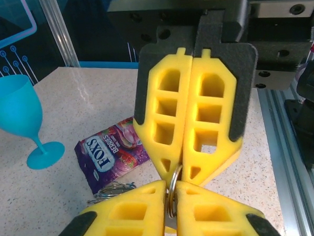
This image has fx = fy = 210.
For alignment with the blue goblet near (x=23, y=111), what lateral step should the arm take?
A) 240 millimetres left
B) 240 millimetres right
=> A
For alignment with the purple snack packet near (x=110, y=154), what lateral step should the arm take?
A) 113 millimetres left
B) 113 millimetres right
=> A
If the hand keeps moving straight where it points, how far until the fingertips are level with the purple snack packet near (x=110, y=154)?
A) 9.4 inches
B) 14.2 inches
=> A
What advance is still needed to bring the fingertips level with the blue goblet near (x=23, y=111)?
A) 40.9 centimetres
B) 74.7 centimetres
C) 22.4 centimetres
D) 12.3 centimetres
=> C
